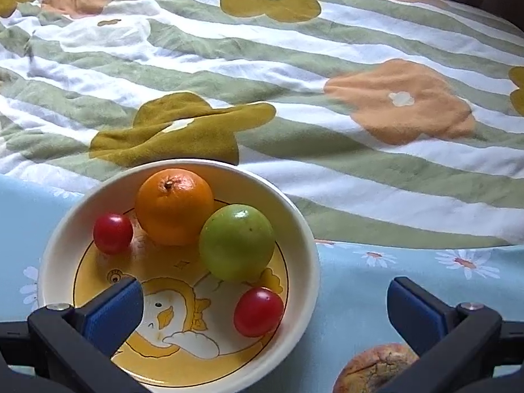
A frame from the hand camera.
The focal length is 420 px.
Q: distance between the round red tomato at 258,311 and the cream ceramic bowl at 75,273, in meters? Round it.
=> roughly 0.15 m
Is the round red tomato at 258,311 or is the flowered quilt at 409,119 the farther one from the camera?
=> The flowered quilt is more distant.
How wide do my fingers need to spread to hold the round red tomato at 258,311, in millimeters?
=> Somewhere near 35 mm.
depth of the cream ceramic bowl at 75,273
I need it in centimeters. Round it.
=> Estimated at 30 cm.
